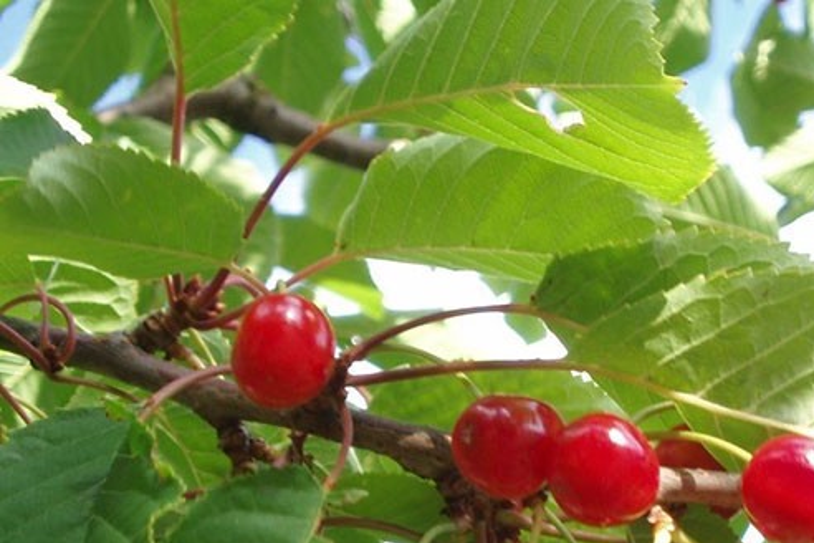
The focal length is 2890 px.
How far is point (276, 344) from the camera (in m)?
0.515
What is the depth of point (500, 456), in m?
0.518
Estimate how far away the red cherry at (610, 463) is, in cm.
50.8
